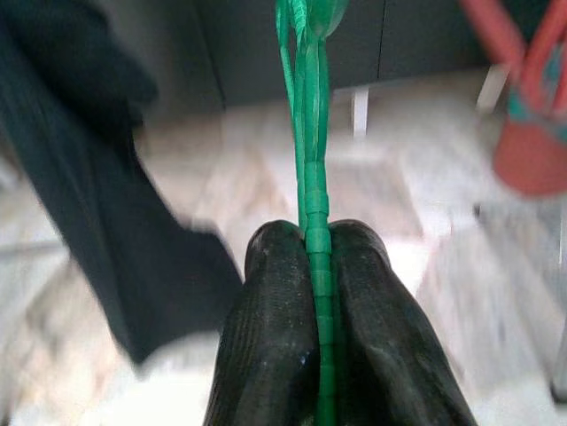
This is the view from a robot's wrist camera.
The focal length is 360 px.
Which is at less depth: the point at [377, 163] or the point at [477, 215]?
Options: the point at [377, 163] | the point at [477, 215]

the point at [477, 215]

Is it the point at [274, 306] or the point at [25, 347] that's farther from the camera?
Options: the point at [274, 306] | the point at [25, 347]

the point at [25, 347]

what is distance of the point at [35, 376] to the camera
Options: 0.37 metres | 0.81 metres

0.81 metres

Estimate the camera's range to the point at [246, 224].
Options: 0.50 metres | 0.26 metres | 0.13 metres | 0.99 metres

0.99 metres

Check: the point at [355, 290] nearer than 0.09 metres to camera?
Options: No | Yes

Yes

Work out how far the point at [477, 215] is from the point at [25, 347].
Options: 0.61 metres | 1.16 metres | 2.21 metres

1.16 metres

